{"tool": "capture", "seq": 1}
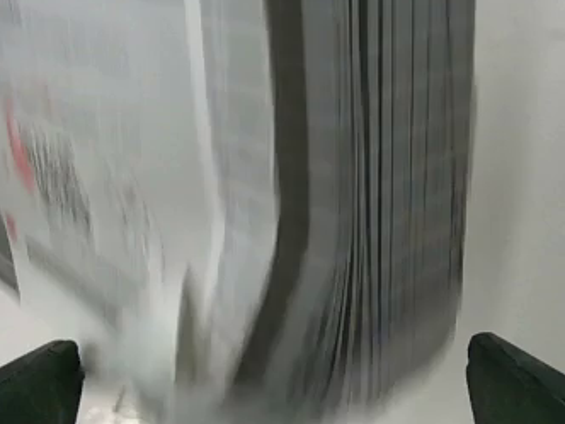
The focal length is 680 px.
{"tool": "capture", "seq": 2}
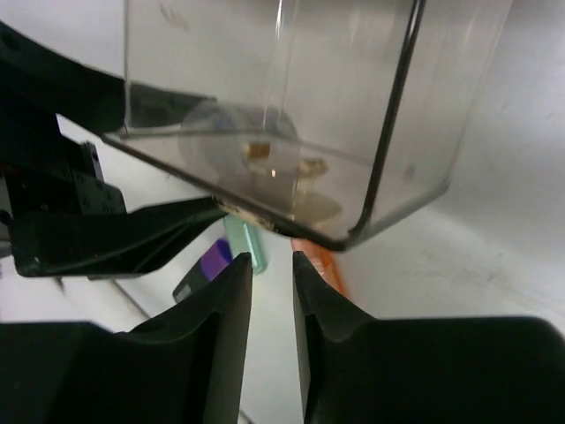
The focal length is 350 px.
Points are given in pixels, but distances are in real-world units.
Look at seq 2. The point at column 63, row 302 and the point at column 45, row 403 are 0.688 meters apart.
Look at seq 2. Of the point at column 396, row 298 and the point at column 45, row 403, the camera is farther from the point at column 396, row 298.
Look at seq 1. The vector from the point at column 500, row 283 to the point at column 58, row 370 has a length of 0.241 meters.
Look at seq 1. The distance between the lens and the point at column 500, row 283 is 0.323 meters.
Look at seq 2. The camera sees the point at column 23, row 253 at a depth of 0.126 meters.
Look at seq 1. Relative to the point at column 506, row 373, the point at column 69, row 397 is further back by 0.020 meters.
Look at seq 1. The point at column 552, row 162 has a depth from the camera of 0.337 meters.
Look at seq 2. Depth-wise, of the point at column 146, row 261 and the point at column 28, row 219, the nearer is the point at column 28, row 219.
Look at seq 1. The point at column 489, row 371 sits 0.131 meters from the camera.
